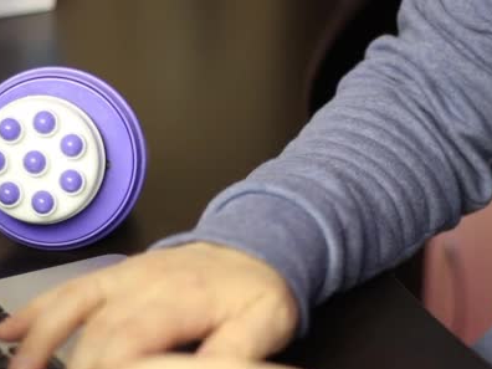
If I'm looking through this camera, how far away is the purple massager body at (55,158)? Around 44.8 in.
